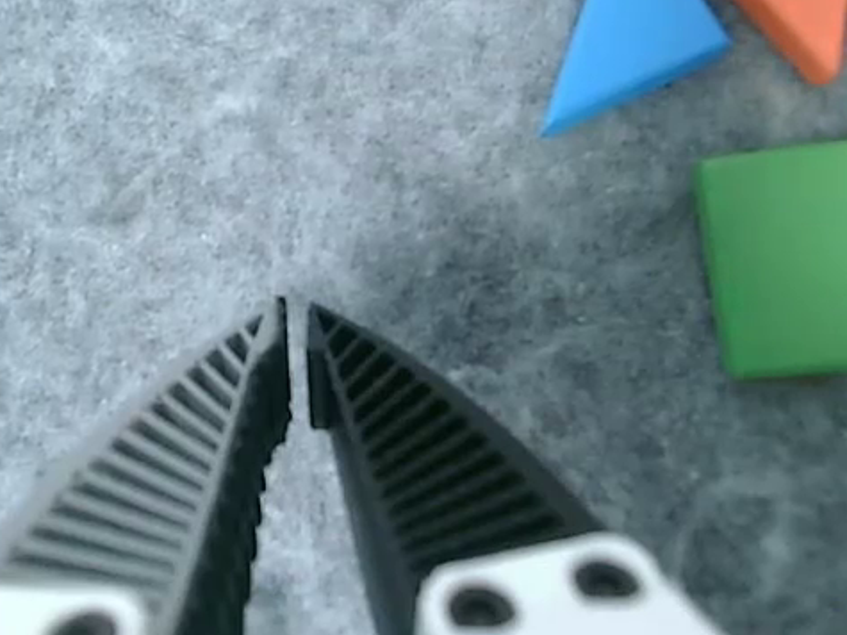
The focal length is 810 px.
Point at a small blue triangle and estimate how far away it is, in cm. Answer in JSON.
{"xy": [633, 22], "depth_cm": 12.8}
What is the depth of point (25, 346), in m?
0.157
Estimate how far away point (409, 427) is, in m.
0.099
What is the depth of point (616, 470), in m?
0.128
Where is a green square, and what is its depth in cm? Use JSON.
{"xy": [828, 254], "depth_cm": 11.1}
